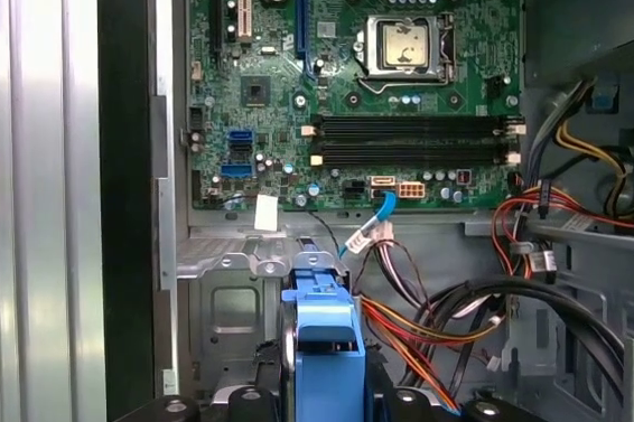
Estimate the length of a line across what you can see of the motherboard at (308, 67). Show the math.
Physical size: about 24.3 cm
Edges: (190, 67), (519, 67)
Size in the image = 519 - 190 = 329 px
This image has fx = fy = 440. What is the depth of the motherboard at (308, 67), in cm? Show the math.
Depth = focal length * physical size / size in the image = 440 * 24.3 / 329 = 32.5 cm
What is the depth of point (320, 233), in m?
0.34
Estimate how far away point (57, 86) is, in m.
0.34
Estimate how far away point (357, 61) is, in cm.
32.3
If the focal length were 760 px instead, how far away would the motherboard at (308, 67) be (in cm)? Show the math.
Depth = focal length * physical size / size in the image = 760 * 24.3 / 329 = 56.1 cm
